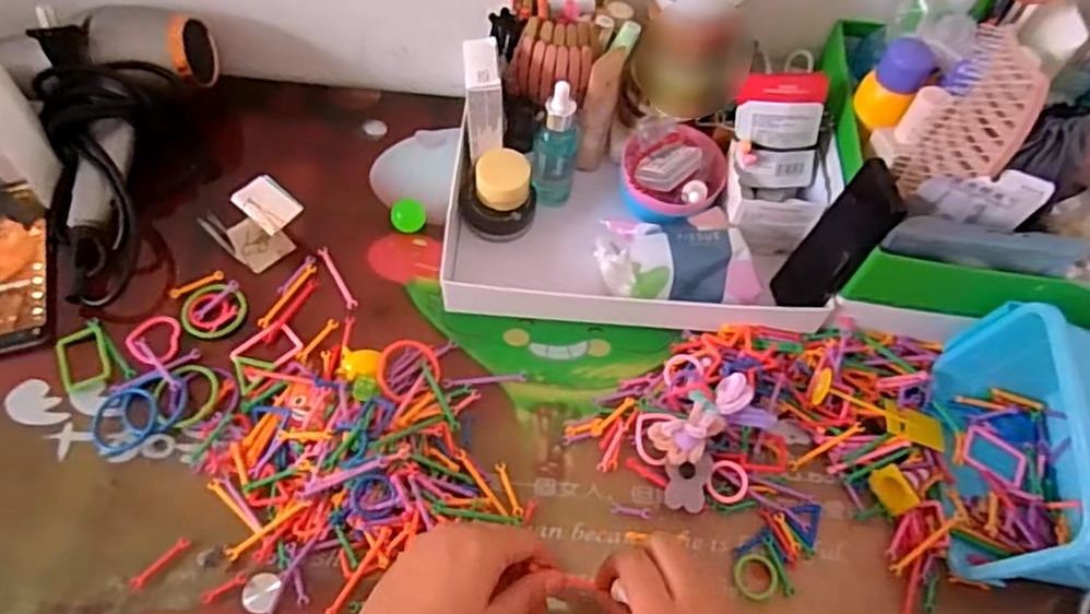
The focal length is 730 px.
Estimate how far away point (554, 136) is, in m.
0.593
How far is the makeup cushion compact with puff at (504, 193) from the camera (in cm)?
61.8
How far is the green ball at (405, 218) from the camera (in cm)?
63.0
